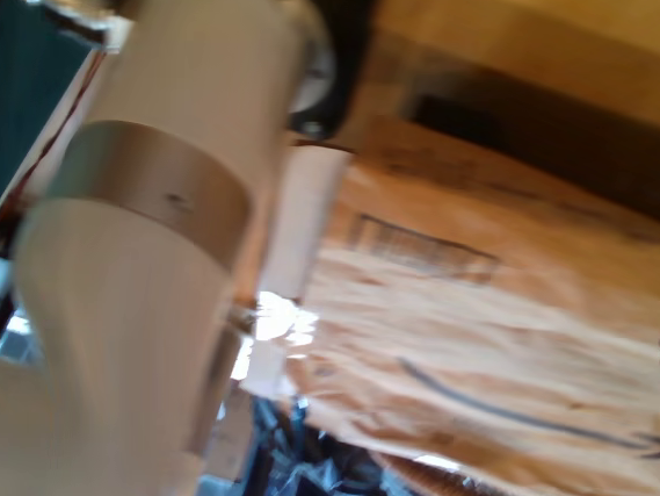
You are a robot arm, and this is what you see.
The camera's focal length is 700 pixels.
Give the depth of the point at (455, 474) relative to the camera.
1.511 meters

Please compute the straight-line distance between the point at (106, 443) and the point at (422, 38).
0.261 meters

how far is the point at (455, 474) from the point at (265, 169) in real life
1.317 meters

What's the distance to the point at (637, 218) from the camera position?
0.353 meters

